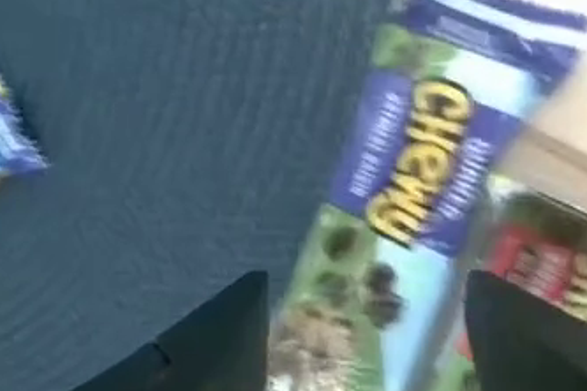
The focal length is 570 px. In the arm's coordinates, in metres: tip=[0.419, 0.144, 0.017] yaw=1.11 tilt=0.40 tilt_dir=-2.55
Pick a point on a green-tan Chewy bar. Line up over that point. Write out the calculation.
Green-tan Chewy bar: pixel (409, 192)
Spot straight below the gripper: (388, 269)
Offset right in the image ≈ 0.004 m
Offset up in the image ≈ 0.017 m
Image right, in the arm's axes = (cos(yaw), sin(yaw)) = (cos(1.11), sin(1.11)) = (0.445, 0.896)
Image up, in the arm's axes = (-sin(yaw), cos(yaw)) = (-0.896, 0.445)
Move = offset right * image right + offset up * image up = 0.004 * (0.445, 0.896) + 0.017 * (-0.896, 0.445) = (-0.013, 0.011) m
Goal = tip + move = (0.419, 0.144) + (-0.013, 0.011) = (0.406, 0.155) m
Length of the move = sqrt((-0.013)^2 + 0.011^2) = 0.017 m
Lined up before the move (within 0.02 m)? 0.017 < 0.02, so yes
